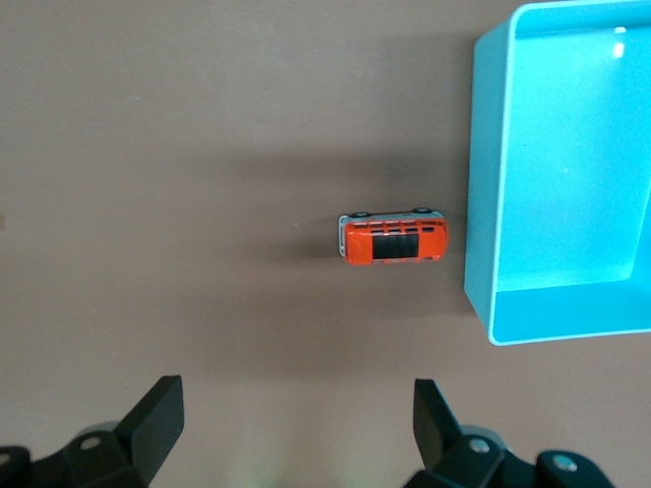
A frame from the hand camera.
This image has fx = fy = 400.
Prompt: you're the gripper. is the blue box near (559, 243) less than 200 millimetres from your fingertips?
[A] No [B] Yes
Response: A

